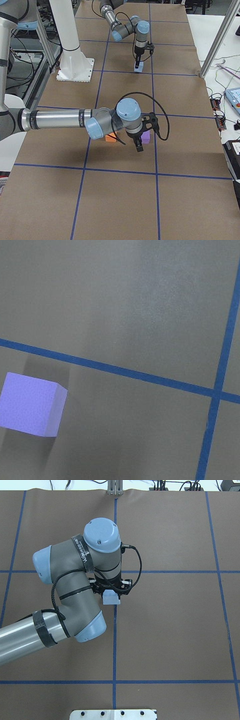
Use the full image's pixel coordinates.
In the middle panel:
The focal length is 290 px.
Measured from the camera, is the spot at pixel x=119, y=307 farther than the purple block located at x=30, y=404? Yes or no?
yes
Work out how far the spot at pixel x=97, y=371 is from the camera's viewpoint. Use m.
Approximately 0.378 m.
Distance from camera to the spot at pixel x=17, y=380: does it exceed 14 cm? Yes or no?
yes
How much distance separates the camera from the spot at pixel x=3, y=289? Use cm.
I'd say 40.8 cm.
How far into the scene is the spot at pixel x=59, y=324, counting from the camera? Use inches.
The spot at pixel x=59, y=324 sits about 15.5 in away.
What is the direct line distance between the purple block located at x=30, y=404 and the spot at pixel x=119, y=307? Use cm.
Straight line: 18.0 cm.
